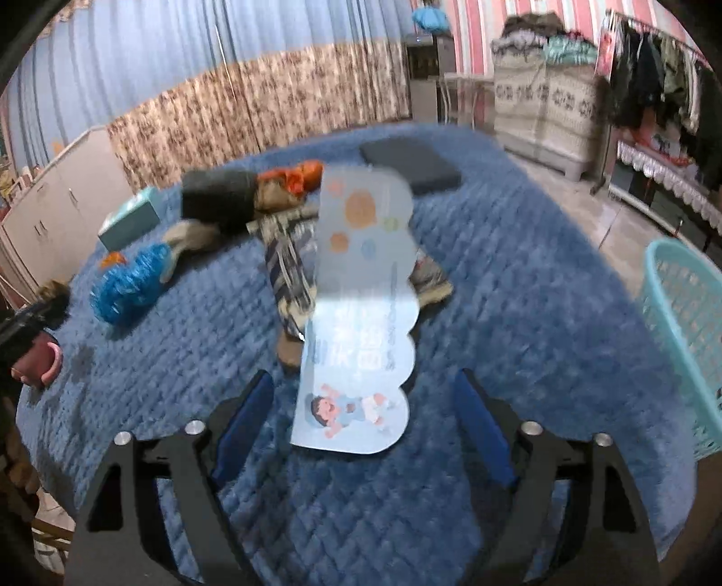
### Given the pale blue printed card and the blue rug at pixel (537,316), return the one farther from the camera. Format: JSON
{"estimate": "blue rug"}

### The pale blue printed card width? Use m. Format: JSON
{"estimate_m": 0.052}

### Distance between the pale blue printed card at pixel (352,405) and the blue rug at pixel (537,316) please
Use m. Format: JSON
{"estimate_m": 0.116}

